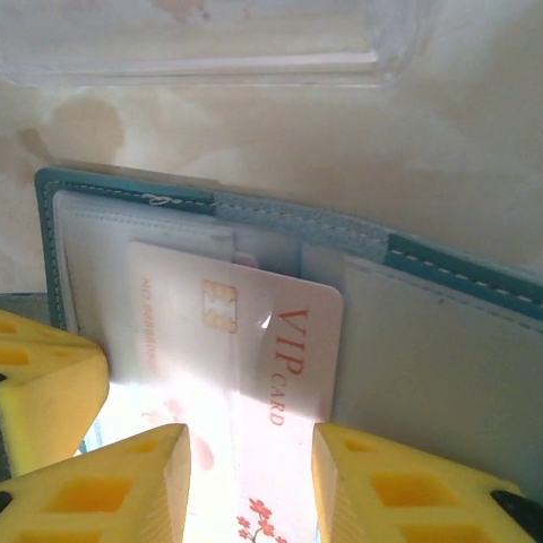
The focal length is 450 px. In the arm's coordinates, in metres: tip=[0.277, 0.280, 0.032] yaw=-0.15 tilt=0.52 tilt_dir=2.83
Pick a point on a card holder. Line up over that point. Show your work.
Card holder: at (473, 362)
Going straight down, the gripper lands at: (276, 413)
Error right in the picture ≈ 0.037 m
Error up in the picture ≈ 0.022 m
Picture right, in the arm's axes = (cos(yaw), sin(yaw)) = (cos(-0.15), sin(-0.15)) = (0.989, -0.149)
Picture up, in the arm's axes = (-sin(yaw), cos(yaw)) = (0.149, 0.989)
Move = error right × picture right + error up × picture up = 0.037 × (0.989, -0.149) + 0.022 × (0.149, 0.989) = (0.040, 0.016) m
Target = tip + move = (0.277, 0.280) + (0.040, 0.016) = (0.317, 0.296) m
Distance to move = √(0.040² + 0.016²) = 0.043 m
Lined up before the move (within 0.02 m)? 0.043 ≥ 0.02, so no
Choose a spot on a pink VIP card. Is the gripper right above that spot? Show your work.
Pink VIP card: at (238, 342)
Going straight down, the gripper lands at: (276, 413)
Error right in the picture ≈ -0.010 m
Error up in the picture ≈ 0.016 m
Picture right, in the arm's axes = (cos(yaw), sin(yaw)) = (cos(-0.15), sin(-0.15)) = (0.989, -0.149)
Picture up, in the arm's axes = (-sin(yaw), cos(yaw)) = (0.149, 0.989)
Move = error right × picture right + error up × picture up = -0.010 × (0.989, -0.149) + 0.016 × (0.149, 0.989) = (-0.008, 0.017) m
Target = tip + move = (0.277, 0.280) + (-0.008, 0.017) = (0.269, 0.297) m
Distance to move = √((-0.008)² + 0.017²) = 0.019 m
Lined up (within 0.02 m)? 0.019 < 0.02, so yes
